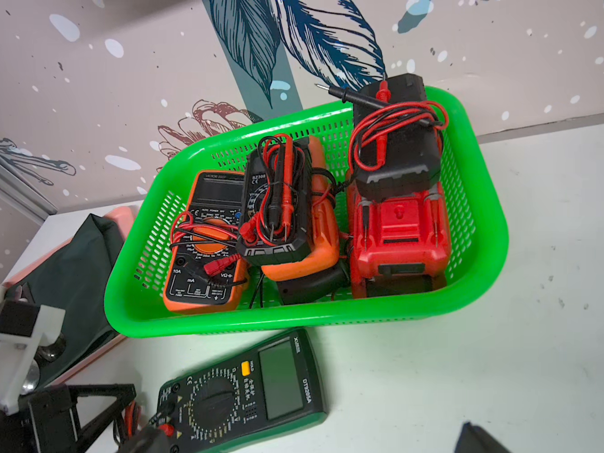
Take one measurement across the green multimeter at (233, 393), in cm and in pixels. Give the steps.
Actual size ≈ 7.9 cm
Edges: (223, 360), (250, 443)
Size in pixels = √((250 - 223)² + (443 - 360)²) = 87 px
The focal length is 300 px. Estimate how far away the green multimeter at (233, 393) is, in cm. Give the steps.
Distance from the camera = focal length × actual size / size in pixels = 300 × 7.9 / 87 = 27.2 cm
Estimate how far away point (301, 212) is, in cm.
26.7
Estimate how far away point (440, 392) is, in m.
0.269
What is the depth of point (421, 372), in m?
0.282
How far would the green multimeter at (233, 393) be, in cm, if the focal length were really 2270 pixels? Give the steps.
Distance from the camera = focal length × actual size / size in pixels = 2270 × 7.9 / 87 = 206.1 cm
